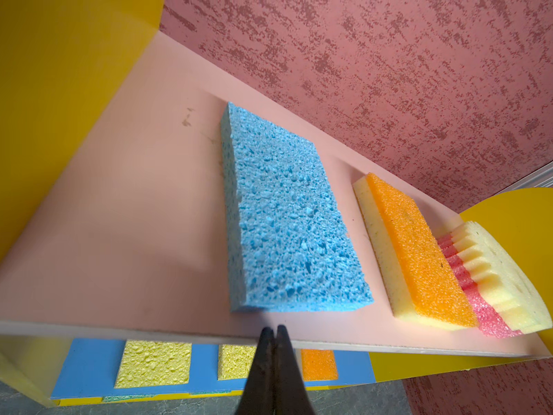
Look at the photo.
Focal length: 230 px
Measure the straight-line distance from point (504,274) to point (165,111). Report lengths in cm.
30.0

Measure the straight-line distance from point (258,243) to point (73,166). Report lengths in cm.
7.9

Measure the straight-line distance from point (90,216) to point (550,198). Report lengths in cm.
49.8

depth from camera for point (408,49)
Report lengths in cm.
33.3

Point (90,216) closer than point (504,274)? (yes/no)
Yes.

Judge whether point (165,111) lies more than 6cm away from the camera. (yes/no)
Yes.

